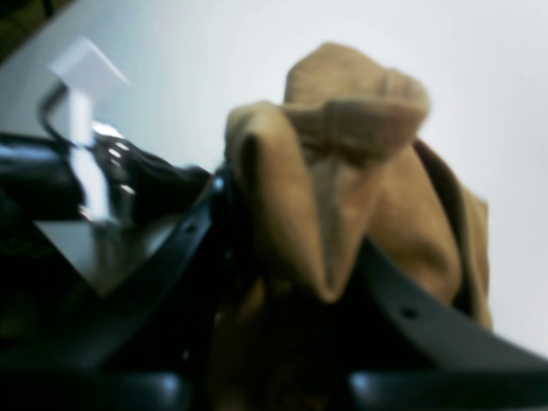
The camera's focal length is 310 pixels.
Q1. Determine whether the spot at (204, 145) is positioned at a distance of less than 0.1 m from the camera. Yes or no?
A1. No

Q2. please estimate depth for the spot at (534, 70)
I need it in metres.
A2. 0.284 m

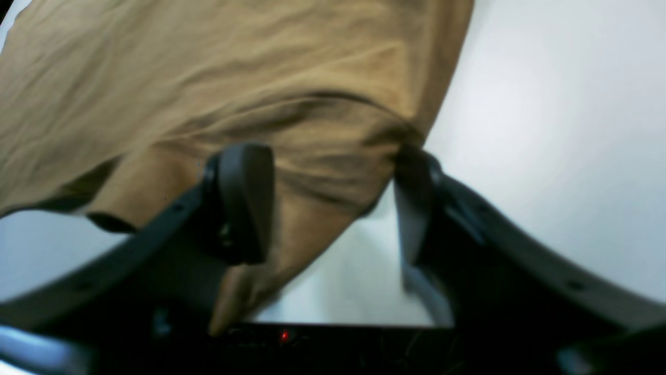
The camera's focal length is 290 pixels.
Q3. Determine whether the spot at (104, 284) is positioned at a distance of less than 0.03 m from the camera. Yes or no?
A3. No

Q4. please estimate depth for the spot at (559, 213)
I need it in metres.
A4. 0.107 m

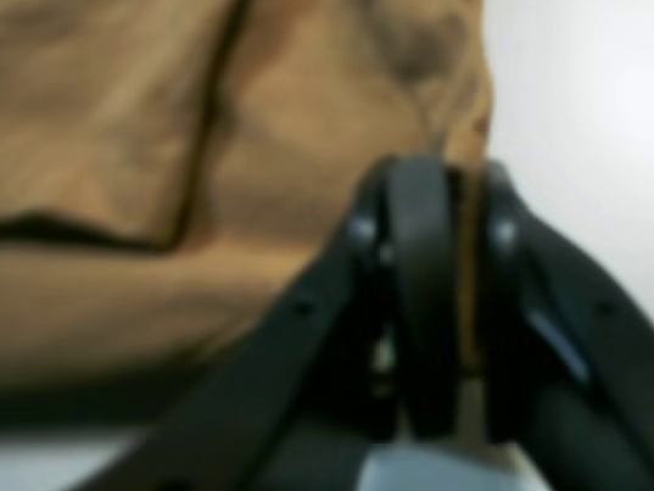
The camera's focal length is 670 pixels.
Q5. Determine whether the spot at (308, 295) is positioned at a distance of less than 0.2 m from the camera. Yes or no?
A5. Yes

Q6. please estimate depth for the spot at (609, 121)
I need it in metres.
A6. 0.152 m

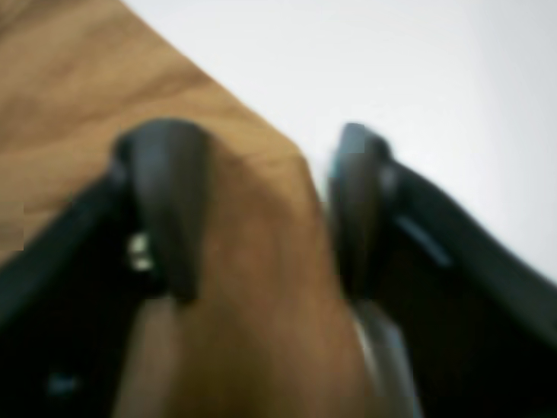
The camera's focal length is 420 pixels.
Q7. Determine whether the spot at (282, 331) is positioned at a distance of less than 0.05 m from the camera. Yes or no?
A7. No

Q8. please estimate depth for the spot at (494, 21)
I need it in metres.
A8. 0.131 m

